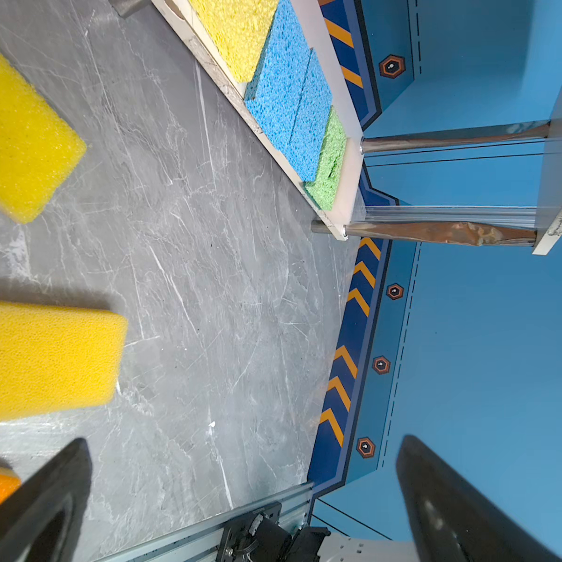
**Question:** A vertical partition drawn in the image halfway between the smooth pale sponge located at (30, 359) and the green sponge located at (323, 188) splits the picture in two. Which part holds the smooth pale sponge located at (30, 359): left or right?
(1) left
(2) right
**Answer:** (1) left

**Question:** If you nudge a selection box from the green sponge located at (323, 188) to the smooth pale sponge located at (30, 359) on this image using arrow keys, do you press left or right?
(1) left
(2) right
**Answer:** (1) left

**Question:** Sweeping a ruler's edge bottom-to-top across the picture, which object does it meet first, the green sponge located at (323, 188) or the smooth pale sponge located at (30, 359)?
(1) the smooth pale sponge
(2) the green sponge
**Answer:** (1) the smooth pale sponge

**Question:** Reading the picture upward from its lower edge, which comes last, the blue sponge located at (305, 145) or the smooth pale sponge located at (30, 359)?
(1) the smooth pale sponge
(2) the blue sponge
**Answer:** (2) the blue sponge

**Question:** For an observer way out past the green sponge located at (323, 188) and the smooth pale sponge located at (30, 359), facing the camera, which would be the foreground object, the smooth pale sponge located at (30, 359) or the green sponge located at (323, 188)?
(1) the smooth pale sponge
(2) the green sponge
**Answer:** (2) the green sponge

